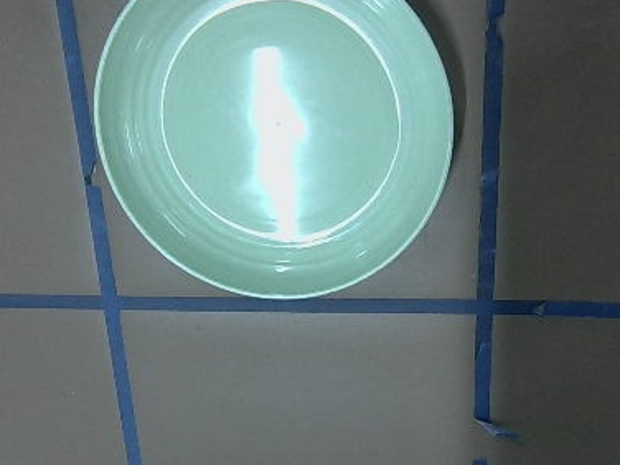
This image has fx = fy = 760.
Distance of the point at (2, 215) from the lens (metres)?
0.489 metres
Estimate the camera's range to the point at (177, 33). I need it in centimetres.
42.9 centimetres
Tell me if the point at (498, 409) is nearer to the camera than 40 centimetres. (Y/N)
N
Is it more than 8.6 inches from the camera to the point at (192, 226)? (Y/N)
Y
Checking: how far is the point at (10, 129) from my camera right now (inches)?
18.5 inches
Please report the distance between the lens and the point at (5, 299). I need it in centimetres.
51.0 centimetres
